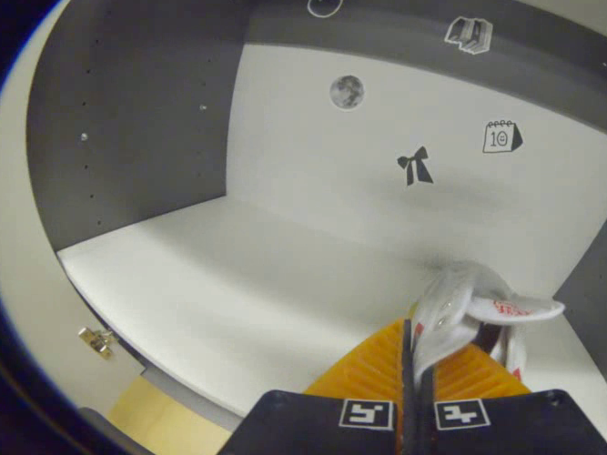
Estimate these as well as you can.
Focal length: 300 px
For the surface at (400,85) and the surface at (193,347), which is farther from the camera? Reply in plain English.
Out of the surface at (400,85) and the surface at (193,347), the one further from the camera is the surface at (400,85).
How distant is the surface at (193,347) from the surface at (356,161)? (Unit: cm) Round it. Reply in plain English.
Measured in 3D, the distance from the surface at (356,161) to the surface at (193,347) is 26cm.
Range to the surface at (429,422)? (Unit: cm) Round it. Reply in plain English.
The image puts the surface at (429,422) at a depth of 6cm.
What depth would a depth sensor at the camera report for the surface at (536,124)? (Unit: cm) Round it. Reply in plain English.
From the lens, the surface at (536,124) is about 20cm away.
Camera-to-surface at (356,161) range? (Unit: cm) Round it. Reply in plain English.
The surface at (356,161) sits 32cm from the camera.
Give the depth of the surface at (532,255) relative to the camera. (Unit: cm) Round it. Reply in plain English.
In this image, the depth of the surface at (532,255) is roughly 26cm.
